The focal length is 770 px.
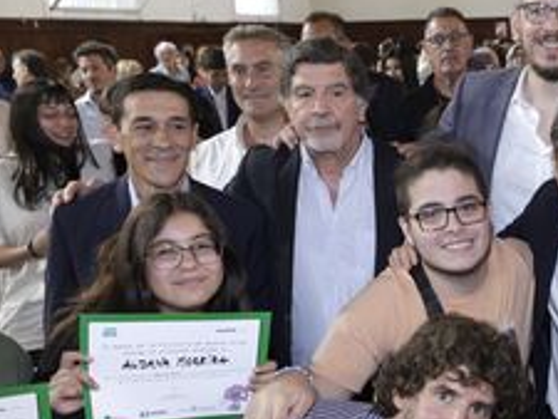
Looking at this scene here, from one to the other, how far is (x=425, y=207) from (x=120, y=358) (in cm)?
80

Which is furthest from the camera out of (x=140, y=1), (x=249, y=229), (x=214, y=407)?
(x=140, y=1)

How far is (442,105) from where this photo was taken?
449cm

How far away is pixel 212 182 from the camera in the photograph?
3.68 metres

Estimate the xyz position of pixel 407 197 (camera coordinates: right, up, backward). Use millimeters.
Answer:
(347, 33, -2043)

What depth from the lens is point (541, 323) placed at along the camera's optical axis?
2169 millimetres

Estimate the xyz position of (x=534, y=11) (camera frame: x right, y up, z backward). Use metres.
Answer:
(0.94, 0.74, -2.72)

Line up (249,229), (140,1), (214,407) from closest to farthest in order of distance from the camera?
(214,407)
(249,229)
(140,1)

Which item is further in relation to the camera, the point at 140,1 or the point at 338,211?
the point at 140,1

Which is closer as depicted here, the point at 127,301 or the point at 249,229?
the point at 127,301

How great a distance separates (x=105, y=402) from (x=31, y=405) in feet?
0.60

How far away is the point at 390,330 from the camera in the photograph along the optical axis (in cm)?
201

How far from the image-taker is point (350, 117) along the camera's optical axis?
2.63 metres

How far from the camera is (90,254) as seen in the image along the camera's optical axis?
103 inches

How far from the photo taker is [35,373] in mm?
2155

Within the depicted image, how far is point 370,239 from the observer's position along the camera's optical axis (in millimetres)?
2612

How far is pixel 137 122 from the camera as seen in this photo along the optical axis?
8.59ft

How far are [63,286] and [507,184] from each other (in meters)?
1.55

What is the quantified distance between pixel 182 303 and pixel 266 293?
0.57m

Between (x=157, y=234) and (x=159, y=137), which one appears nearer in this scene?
(x=157, y=234)

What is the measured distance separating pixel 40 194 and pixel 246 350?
1.88 m

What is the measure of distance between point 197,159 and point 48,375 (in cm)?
190

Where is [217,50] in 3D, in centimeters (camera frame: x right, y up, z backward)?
(-49, 143, -739)
